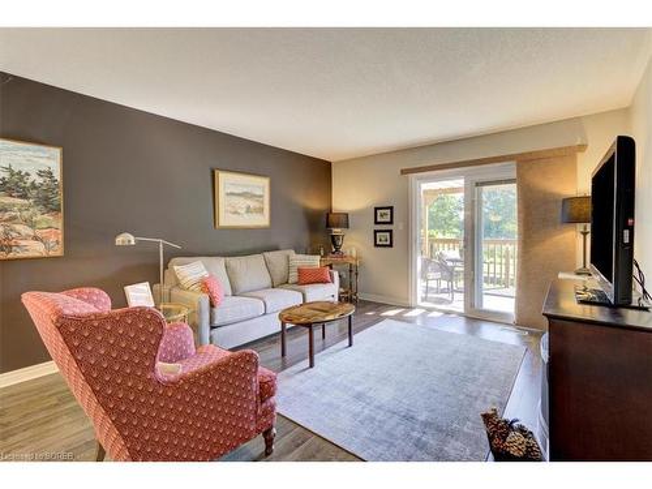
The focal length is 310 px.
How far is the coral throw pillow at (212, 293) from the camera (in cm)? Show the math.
Endpoints: (205, 277), (220, 304)
Real size ≈ 30.5 cm
Size in the image = √((220 - 205)² + (304 - 277)²) = 31 px
Depth = focal length × real size / size in the image = 310 × 30.5 / 31 = 305.0 cm
